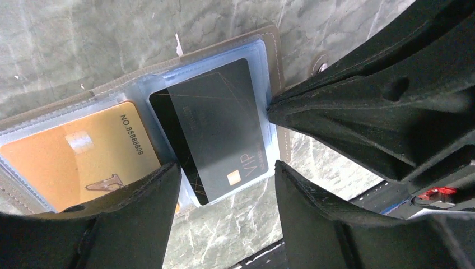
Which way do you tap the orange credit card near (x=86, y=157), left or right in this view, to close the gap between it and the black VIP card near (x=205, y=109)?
right

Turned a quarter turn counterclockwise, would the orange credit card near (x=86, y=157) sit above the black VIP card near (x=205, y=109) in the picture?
no

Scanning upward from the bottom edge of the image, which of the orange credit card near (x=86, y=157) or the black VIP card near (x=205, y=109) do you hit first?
the orange credit card

